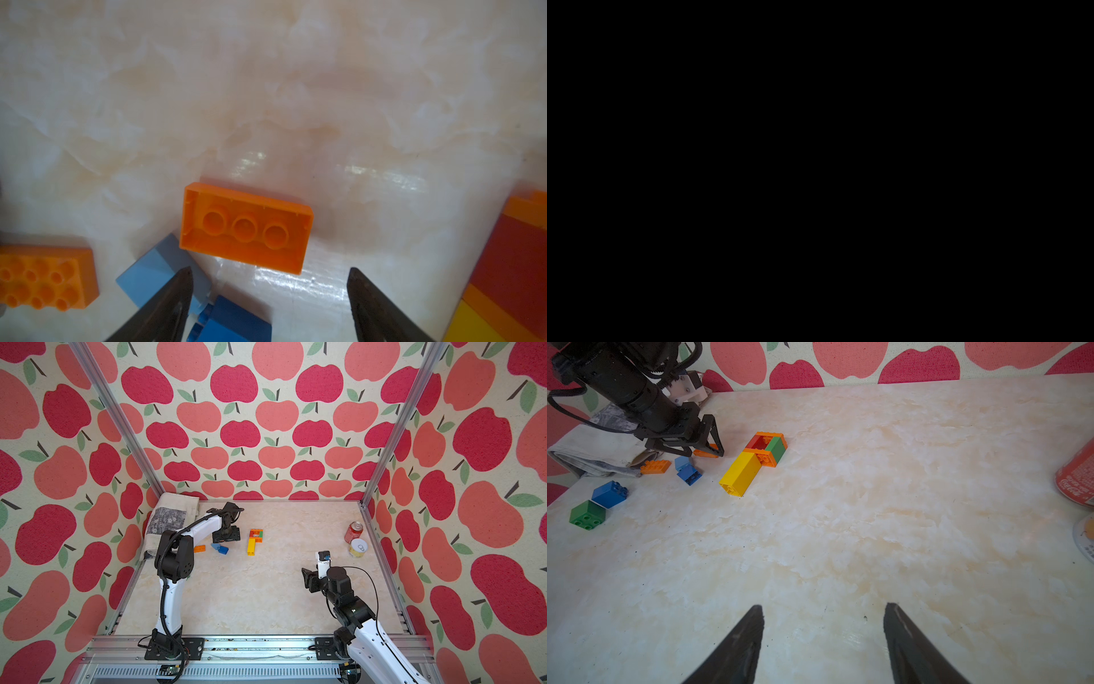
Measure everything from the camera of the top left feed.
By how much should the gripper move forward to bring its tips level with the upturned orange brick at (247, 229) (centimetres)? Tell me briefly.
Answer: Close to 1.3 centimeters.
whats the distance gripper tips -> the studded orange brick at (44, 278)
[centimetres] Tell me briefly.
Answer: About 13.7 centimeters from the studded orange brick at (44, 278).
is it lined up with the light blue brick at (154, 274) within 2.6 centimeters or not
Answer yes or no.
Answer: No
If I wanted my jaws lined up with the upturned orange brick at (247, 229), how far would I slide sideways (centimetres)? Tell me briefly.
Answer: Maybe 1.2 centimeters to the left.
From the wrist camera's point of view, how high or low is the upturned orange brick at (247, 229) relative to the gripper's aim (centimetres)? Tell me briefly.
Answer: 1.5 centimeters up.
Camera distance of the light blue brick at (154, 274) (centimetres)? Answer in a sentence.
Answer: It's 10.2 centimeters away.
